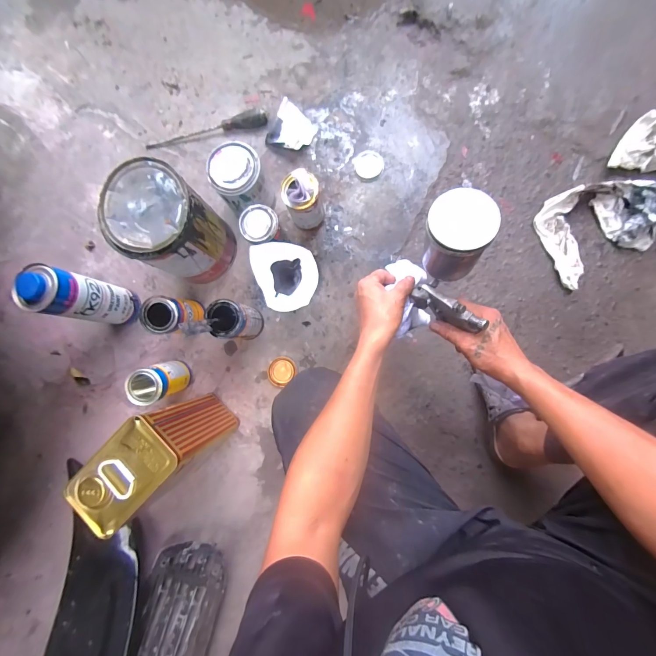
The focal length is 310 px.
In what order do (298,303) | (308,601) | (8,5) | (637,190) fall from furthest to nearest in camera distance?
(8,5) → (637,190) → (298,303) → (308,601)

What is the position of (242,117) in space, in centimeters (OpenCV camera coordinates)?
(-19.1, -47.0, 70.0)

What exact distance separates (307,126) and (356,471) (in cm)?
71.5

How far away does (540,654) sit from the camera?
0.674ft

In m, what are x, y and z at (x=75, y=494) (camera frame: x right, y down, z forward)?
(-0.373, 0.247, 0.464)

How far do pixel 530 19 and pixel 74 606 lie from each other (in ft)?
5.099

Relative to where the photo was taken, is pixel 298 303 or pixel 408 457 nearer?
pixel 408 457

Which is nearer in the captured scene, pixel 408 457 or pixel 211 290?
pixel 408 457

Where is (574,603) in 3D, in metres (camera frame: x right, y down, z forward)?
(0.194, 0.218, 0.247)

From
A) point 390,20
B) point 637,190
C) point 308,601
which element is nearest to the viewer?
point 308,601

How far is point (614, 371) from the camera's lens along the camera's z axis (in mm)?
442

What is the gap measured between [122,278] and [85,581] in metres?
0.613

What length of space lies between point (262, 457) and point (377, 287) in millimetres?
470

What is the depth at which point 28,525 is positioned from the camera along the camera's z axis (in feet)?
2.334

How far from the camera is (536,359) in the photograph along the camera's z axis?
678mm

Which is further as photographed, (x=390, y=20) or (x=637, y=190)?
(x=390, y=20)

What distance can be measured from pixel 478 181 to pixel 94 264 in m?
0.895

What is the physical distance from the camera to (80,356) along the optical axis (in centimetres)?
72.3

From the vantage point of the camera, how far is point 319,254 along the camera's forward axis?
27.55 inches

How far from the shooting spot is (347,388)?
1.346 feet

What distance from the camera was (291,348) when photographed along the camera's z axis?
0.696 metres

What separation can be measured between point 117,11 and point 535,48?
98.9 cm

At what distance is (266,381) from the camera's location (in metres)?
0.696
